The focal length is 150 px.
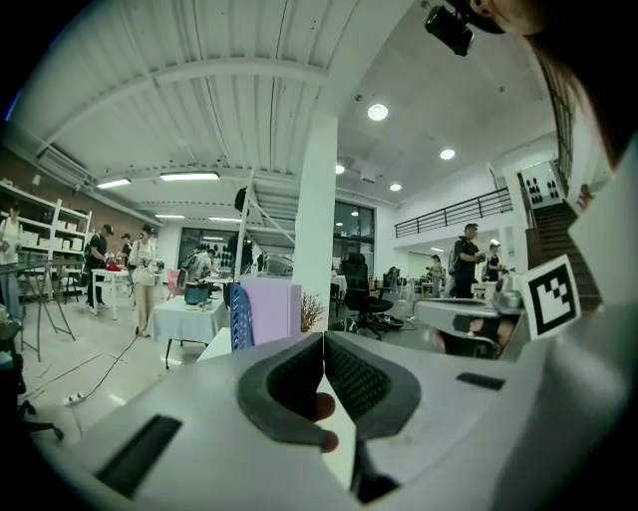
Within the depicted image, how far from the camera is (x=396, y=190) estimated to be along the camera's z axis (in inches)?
264.24

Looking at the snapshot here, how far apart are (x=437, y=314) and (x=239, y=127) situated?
100.32 inches

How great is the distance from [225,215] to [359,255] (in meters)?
4.094

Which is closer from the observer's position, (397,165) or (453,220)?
(453,220)

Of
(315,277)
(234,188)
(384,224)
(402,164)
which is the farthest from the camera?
(384,224)

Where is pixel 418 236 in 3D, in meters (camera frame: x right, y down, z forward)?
(4.340, -0.931, 5.981)

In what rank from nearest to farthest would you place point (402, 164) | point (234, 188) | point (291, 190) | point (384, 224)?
point (291, 190) → point (234, 188) → point (402, 164) → point (384, 224)

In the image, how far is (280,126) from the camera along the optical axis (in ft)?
5.105

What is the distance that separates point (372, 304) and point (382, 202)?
7176mm

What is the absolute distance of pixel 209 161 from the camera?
2.055m

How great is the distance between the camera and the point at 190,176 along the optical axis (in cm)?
187.7

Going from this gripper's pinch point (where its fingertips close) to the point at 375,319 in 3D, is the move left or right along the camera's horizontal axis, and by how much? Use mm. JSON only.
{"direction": "right", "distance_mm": 864}

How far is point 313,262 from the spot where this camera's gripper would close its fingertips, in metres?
0.930

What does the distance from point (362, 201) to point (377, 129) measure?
11.676ft

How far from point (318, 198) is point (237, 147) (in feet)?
6.383

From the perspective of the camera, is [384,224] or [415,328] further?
[384,224]

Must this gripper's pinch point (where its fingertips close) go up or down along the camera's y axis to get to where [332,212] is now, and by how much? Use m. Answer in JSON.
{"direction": "up", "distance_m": 0.390}

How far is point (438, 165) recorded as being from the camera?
4700 mm

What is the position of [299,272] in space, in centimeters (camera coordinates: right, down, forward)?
(-14.2, 10.9, 101.0)

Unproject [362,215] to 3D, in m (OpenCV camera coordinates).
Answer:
(2.182, -2.187, 7.541)

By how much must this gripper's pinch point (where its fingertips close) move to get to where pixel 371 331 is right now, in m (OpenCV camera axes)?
(0.703, 0.997, 1.814)

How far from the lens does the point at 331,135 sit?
115.3 cm

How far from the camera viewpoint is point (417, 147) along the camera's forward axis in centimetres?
429.1

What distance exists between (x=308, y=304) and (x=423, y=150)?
6.847 m

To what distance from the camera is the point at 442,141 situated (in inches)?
143.54

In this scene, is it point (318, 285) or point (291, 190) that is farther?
point (291, 190)

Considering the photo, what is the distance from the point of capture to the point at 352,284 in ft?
6.868
